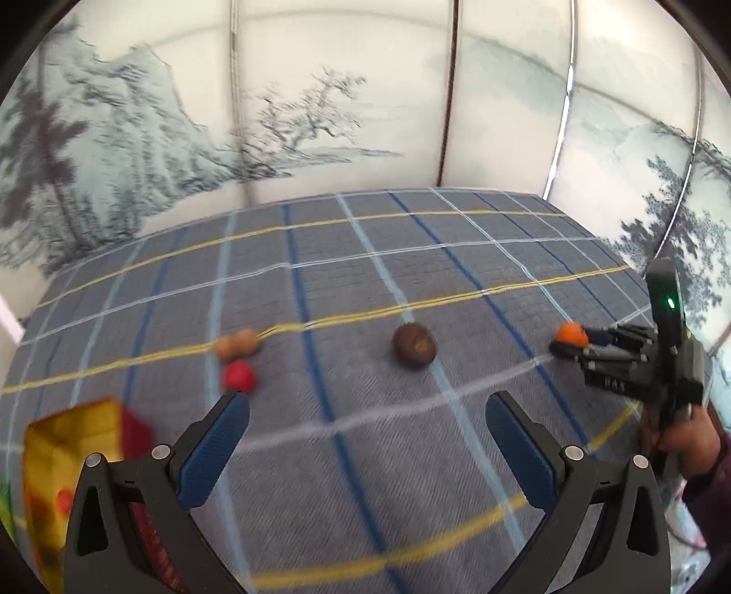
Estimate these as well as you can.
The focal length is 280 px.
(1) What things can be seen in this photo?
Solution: A striped grey cloth holds an open gold and red box, two small brown balls, a red ball and a dark brown ball, with a hand-held black gripper holding an orange ball at the right and a painted landscape behind.
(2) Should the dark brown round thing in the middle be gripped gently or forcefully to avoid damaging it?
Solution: Gently
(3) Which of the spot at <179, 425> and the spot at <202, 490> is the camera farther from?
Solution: The spot at <179, 425>
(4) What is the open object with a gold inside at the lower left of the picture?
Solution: Box
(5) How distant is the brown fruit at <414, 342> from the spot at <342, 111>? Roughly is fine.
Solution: 0.55 m
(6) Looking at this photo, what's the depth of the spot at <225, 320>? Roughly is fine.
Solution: 0.28 m
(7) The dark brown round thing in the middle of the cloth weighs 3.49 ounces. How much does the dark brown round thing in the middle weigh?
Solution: 3.49 ounces
